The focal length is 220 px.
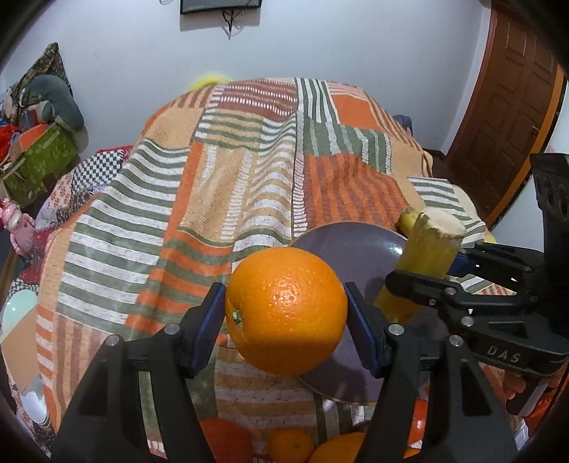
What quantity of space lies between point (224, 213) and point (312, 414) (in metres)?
0.238

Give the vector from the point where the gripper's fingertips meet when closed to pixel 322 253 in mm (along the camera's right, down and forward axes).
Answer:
(38, -11, 91)

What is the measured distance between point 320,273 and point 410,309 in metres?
0.093

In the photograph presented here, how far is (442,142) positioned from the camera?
166.7cm

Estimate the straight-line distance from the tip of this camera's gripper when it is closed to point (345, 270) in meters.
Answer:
0.104

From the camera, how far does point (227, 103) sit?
0.381 metres

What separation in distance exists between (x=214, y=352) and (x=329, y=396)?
10.2 centimetres

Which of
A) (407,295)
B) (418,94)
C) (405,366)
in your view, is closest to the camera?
(405,366)

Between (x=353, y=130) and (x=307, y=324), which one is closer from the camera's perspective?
(x=307, y=324)

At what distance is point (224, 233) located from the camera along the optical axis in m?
0.247

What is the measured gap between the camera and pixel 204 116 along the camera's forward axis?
1.164 feet

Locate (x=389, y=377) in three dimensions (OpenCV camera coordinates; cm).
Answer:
(3.3, 4.7, 5.1)

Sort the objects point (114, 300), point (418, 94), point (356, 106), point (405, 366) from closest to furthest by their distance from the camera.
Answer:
point (405, 366), point (114, 300), point (356, 106), point (418, 94)

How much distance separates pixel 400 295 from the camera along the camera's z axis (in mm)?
125

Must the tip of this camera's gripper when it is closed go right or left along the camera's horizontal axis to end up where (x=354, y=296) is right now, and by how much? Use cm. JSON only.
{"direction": "right", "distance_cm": 3.4}

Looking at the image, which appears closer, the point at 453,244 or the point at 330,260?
the point at 453,244

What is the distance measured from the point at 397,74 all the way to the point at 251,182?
1524mm

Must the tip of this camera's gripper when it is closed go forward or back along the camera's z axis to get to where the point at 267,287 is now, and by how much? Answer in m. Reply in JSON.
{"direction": "back", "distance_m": 0.040}

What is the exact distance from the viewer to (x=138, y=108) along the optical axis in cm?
91.3

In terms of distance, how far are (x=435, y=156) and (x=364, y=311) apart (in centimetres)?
240.0

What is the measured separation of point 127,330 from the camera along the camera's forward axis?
13.4cm

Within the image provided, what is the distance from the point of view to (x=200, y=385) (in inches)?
5.30

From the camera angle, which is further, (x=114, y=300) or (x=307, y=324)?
(x=114, y=300)

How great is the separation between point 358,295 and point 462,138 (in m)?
2.293

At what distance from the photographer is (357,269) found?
0.707 ft

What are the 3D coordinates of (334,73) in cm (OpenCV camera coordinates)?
(30.0, -95.4, 106.5)

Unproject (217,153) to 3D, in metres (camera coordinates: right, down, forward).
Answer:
(-0.113, -0.127, 0.337)
